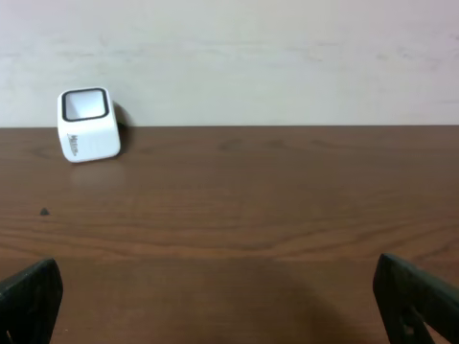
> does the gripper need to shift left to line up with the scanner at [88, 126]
Yes.
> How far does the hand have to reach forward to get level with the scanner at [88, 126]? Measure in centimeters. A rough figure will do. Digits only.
38
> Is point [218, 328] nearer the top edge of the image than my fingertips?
No.
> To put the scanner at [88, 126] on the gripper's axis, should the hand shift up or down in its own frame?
down
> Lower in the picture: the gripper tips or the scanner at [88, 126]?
The gripper tips.
